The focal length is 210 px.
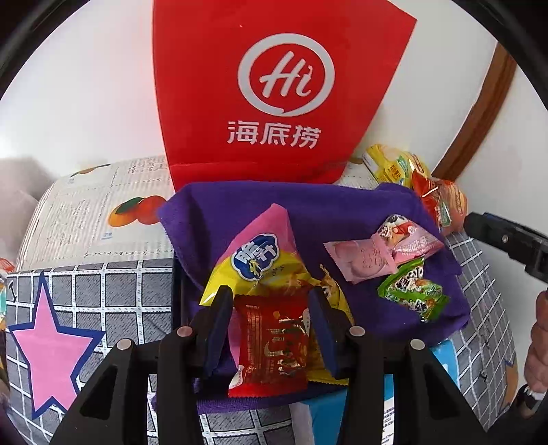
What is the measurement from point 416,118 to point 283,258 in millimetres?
451

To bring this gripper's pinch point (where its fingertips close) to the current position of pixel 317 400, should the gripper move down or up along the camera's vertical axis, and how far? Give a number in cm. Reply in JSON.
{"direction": "down", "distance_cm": 6.9}

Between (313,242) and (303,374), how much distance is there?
0.14 metres

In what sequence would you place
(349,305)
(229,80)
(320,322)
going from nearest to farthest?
(320,322) → (229,80) → (349,305)

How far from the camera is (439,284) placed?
0.691ft

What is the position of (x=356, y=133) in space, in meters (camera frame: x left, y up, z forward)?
(-0.101, 0.120, 0.209)

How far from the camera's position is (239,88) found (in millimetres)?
145

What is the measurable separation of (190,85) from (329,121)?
14.0 cm

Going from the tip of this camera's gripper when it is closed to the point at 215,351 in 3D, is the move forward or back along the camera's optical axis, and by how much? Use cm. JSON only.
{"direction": "back", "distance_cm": 5.7}

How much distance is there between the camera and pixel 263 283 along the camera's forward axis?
0.431ft

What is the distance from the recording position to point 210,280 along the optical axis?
0.480ft

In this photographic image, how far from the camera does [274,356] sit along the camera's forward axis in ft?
0.37

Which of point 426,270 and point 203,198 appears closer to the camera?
point 203,198

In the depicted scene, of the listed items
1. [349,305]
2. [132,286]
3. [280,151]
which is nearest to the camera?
[132,286]

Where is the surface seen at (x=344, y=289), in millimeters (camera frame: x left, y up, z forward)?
(-76, -54, 201)

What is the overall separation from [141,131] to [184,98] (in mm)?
161

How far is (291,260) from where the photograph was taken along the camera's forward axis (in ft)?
0.47

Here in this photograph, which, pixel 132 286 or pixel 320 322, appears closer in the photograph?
pixel 320 322

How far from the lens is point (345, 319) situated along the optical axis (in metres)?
0.08

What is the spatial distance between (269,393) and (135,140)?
13.99 inches

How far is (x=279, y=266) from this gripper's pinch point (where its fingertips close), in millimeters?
18

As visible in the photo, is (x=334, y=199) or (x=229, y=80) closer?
(x=229, y=80)

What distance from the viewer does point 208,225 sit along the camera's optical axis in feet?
0.68

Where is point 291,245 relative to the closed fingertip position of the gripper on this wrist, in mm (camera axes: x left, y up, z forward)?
(-16, 28, 24)

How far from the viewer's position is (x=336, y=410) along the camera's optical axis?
0.09 meters

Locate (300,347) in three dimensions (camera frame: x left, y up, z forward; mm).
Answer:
(-19, -69, 117)

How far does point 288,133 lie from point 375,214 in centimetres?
15.9
